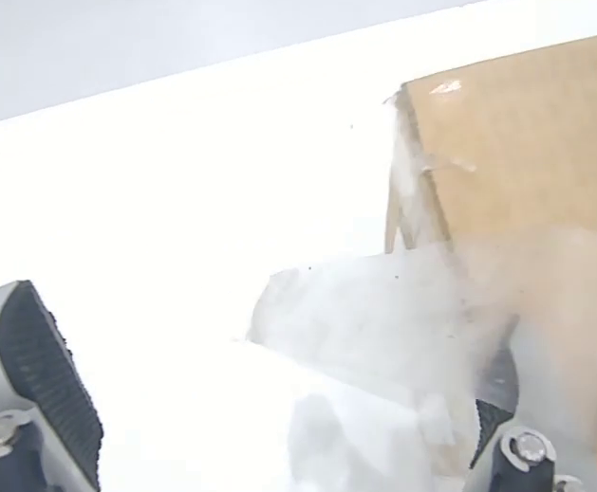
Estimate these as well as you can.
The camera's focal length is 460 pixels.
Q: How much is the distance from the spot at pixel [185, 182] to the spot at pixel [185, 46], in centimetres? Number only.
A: 102.2
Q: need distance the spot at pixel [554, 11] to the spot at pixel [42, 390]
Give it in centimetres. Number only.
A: 43.3
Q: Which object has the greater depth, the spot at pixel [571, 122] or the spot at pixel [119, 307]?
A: spot at pixel [119, 307]
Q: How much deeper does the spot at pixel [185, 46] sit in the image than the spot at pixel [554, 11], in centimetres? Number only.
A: 87.2
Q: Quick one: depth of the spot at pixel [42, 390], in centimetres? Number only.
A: 9.0
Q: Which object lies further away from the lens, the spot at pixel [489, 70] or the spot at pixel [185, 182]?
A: spot at pixel [185, 182]
